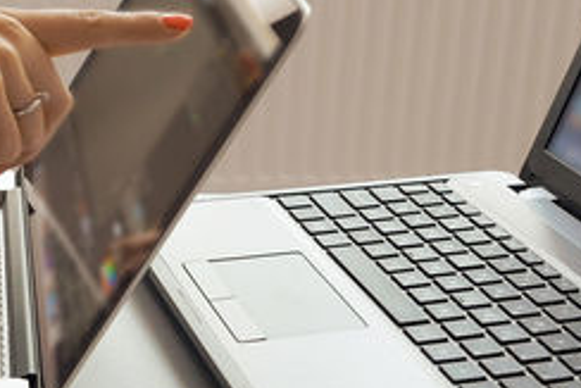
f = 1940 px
How far from the camera would you say the laptop key seen at (379, 284) is?
1.051 metres
depth of the laptop hinge seen at (20, 289)
1.048 metres
Please report the distance between the lens and pixel (377, 343).
0.992 metres
What's the distance to pixel (208, 298) from the camera position?
1.045 metres
Would you say pixel (360, 298) lies more than 2.1 metres from where the camera is? Yes or no?
no
Give me the depth of pixel (351, 298).
1.038 metres
So how far is the laptop key seen at (379, 284) from the laptop hinge seen at (20, 289)?
0.195 metres
